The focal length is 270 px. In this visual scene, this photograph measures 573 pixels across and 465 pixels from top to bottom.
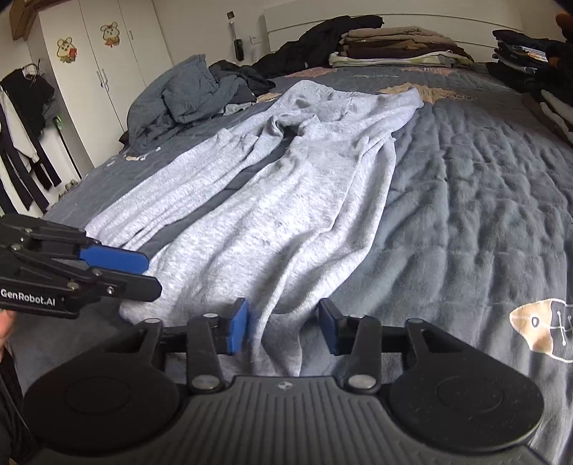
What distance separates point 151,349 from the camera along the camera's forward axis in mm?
66

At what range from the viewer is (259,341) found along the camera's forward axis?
13.2 centimetres

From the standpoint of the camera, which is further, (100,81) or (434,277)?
(100,81)

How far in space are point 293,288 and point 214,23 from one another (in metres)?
2.432

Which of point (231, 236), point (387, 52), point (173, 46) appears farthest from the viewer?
point (173, 46)

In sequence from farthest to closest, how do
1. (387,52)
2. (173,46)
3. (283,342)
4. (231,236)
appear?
(173,46)
(387,52)
(231,236)
(283,342)

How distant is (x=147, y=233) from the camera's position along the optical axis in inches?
11.44

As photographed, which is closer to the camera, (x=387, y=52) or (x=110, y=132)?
(x=387, y=52)

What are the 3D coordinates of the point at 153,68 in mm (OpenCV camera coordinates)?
(-1212, -1609, 1880)

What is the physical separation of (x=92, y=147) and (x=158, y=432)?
2.293m

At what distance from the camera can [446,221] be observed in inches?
8.26

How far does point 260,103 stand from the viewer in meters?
0.707

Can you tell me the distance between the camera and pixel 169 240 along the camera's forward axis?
0.911 ft

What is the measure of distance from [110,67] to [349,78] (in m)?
2.002

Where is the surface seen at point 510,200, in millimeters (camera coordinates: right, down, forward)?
(234, -42, 198)

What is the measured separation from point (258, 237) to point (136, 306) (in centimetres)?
11.0

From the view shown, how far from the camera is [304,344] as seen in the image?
14.7 centimetres

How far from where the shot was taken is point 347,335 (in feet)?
0.323

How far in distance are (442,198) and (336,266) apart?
150mm

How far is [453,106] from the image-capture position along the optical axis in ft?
1.429

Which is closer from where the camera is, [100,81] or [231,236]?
[231,236]

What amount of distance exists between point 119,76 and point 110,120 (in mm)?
417

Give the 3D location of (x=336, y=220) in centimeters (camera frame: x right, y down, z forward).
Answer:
(4.6, -1.7, 22.9)
